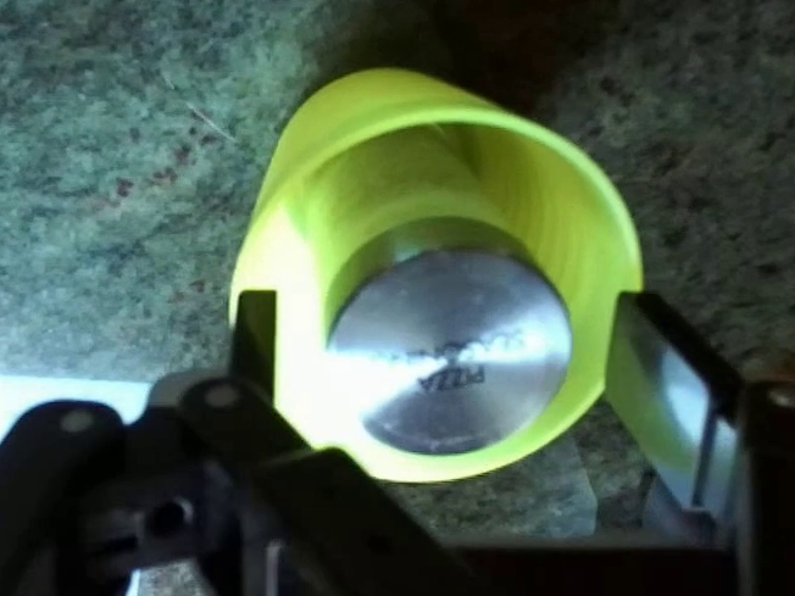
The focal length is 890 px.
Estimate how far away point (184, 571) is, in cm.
29.6
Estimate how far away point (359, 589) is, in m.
0.080
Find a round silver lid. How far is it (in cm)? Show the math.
Position in the image: (448, 344)
Edges: (353, 396), (560, 299)
Apparent size = √((560 - 353)² + (396 - 299)²) = 229 px
Real size ≈ 4.0 cm
Distance = focal length · real size / apparent size = 890 · 4.0 / 229 = 15.5 cm
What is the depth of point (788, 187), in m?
0.249
